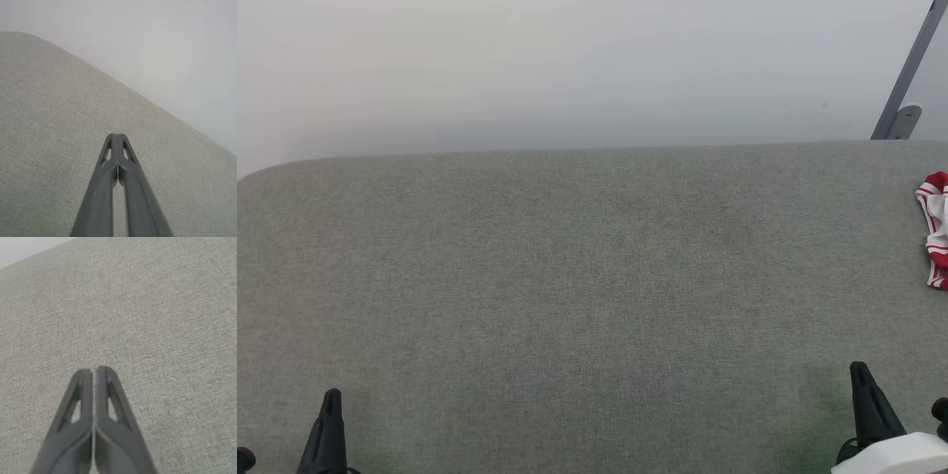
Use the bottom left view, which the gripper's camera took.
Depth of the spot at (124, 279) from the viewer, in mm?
I'd estimate 288 mm.
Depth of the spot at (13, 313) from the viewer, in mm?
Around 306 mm.
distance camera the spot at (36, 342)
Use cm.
Its depth is about 26.4 cm.
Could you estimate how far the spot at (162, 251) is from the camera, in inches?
Looks like 11.9 in.
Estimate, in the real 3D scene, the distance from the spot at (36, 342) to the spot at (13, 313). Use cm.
Looks like 6.1 cm.
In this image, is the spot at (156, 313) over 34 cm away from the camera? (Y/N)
N
